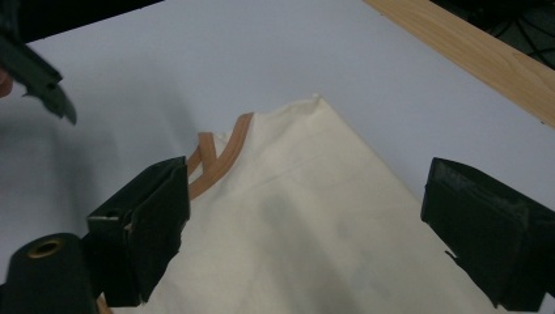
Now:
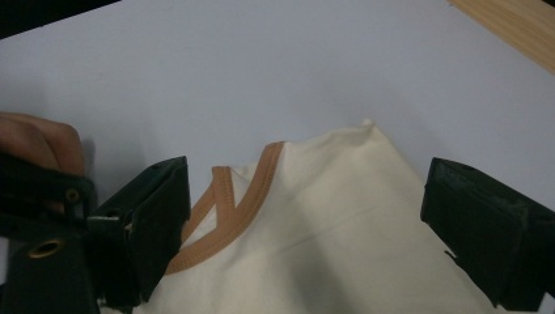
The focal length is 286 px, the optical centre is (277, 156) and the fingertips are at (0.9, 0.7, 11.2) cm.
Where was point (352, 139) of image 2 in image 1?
[304, 108]
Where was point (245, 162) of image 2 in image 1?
[223, 130]
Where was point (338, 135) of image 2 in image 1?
[294, 106]
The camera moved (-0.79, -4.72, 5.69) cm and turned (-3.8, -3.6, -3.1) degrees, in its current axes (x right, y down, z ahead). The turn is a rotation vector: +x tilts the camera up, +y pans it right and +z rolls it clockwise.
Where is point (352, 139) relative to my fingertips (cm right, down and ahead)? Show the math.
In image 1: (304, 108)
Lens distortion: small
With the camera's turn undone = (304, 108) rotated by (3.8, 3.6, 3.1) degrees = (326, 90)
Shift in y = 90 - 139 = -49 px
Pixels from centre = 90 - 156 = -66 px
Depth = (focal length * move down - pixels from centre * move ahead) / shift = (286 * (-4.72) - (-66) * 5.69) / (-49) = (-1349.92 - (-375.54)) / (-49) = -974.38 / (-49) = 19.9 cm
Right of the camera = (x - centre x) * depth / focal length = (352 - 277) * 19.9 / 286 = 5.2 cm
Down from the camera = (y - centre y) * depth / focal length = (139 - 156) * 19.9 / 286 = -1.2 cm
Offset = (right, down, depth) - fingertips = (5.2, -1.2, 19.9) - (0.9, 0.7, 11.2) = (4.3, -1.9, 8.7) cm
Between the fingers? no
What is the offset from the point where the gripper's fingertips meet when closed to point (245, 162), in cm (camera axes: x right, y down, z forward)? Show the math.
In image 1: (223, 130)
Lens distortion: small
With the camera's turn undone = (223, 130) rotated by (3.8, 3.6, 3.1) degrees = (243, 109)
Shift in y = 109 - 162 = -53 px
Pixels from centre = 109 - 156 = -47 px
Depth = (focal length * move down - pixels from centre * move ahead) / shift = (286 * (-4.72) - (-47) * 5.69) / (-53) = (-1349.92 - (-267.43)) / (-53) = -1082.49 / (-53) = 20.4 cm
Right of the camera = (x - centre x) * depth / focal length = (245 - 277) * 20.4 / 286 = -2.3 cm
Down from the camera = (y - centre y) * depth / focal length = (162 - 156) * 20.4 / 286 = 0.4 cm
Offset = (right, down, depth) - fingertips = (-2.3, 0.4, 20.4) - (0.9, 0.7, 11.2) = (-3.2, -0.3, 9.2) cm
Between the fingers? no
